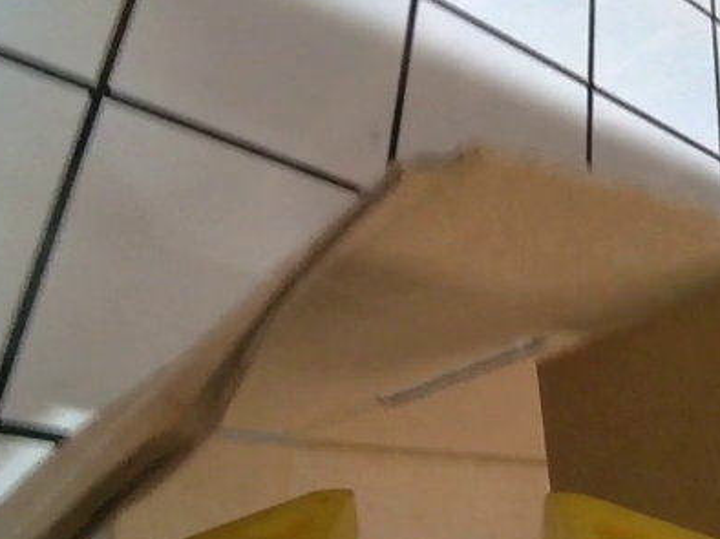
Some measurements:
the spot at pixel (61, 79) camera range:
0.221 m.
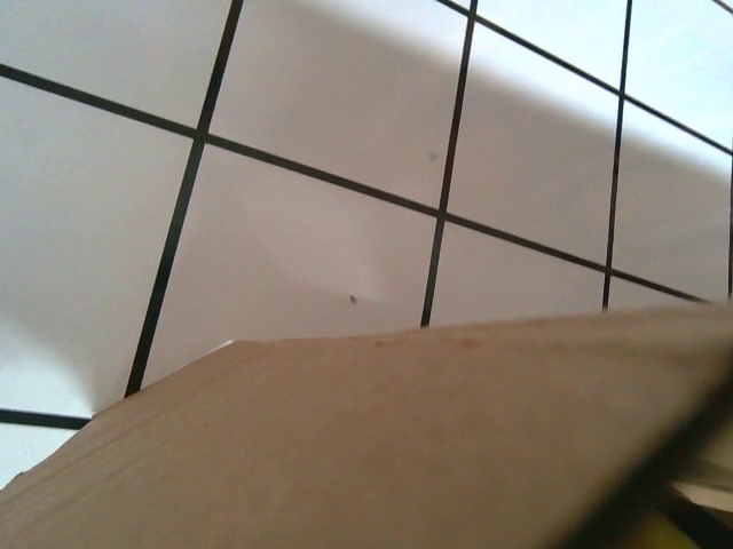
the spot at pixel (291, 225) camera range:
0.168 m.
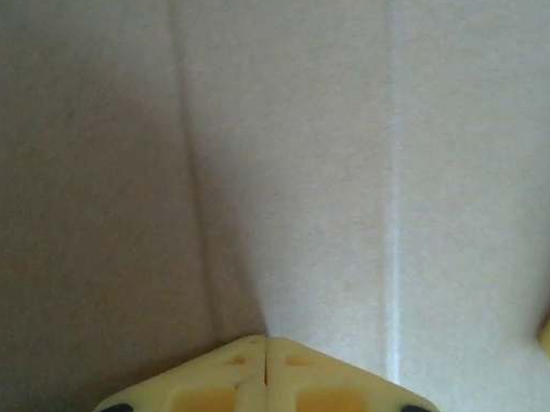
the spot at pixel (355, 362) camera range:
0.118 m.
